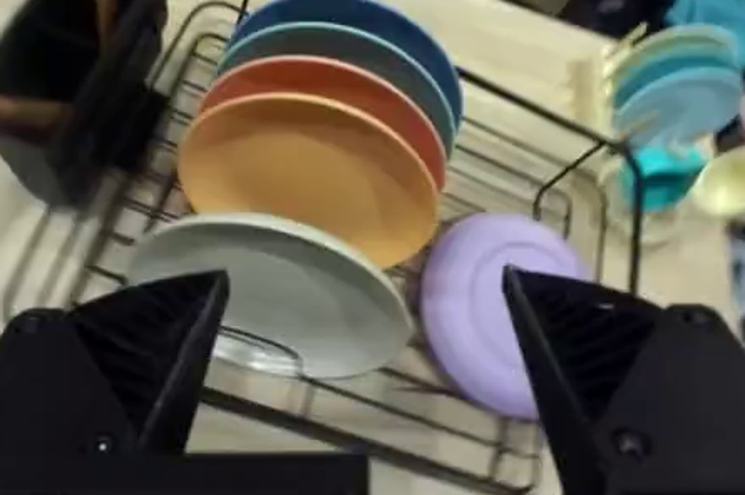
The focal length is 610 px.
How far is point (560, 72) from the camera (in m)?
0.661
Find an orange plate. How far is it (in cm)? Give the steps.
Pixel: (290, 156)
Endpoints: (187, 132), (436, 207)
Size in the image = √((436 − 187)² + (207 − 132)²) = 260 px
Actual size ≈ 16.5 cm
Distance = focal length × actual size / size in the image = 610 × 16.5 / 260 = 38.7 cm
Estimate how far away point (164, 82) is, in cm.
49.9
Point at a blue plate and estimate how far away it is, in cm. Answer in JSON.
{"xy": [335, 7], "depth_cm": 37.8}
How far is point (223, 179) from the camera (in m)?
0.429
